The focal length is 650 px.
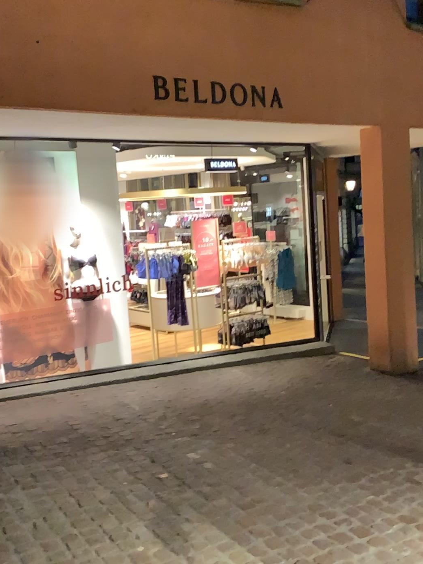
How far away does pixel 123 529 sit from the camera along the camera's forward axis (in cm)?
321

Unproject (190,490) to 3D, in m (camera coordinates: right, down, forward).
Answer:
(-0.11, 1.17, 3.70)

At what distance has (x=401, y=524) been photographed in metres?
3.33

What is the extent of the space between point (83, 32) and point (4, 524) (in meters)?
3.14

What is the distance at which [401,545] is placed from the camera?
3106 millimetres

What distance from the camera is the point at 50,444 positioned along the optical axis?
4361mm

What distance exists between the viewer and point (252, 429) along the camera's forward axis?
4770 mm

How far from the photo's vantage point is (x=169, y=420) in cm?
495

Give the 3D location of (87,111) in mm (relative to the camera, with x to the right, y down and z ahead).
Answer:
(-863, -1183, 4482)

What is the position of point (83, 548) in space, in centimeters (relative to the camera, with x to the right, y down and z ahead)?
(-58, 121, 302)

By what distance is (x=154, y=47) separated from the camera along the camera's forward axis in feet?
15.7

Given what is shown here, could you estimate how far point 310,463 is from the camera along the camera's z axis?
163 inches

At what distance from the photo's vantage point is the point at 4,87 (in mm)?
4107
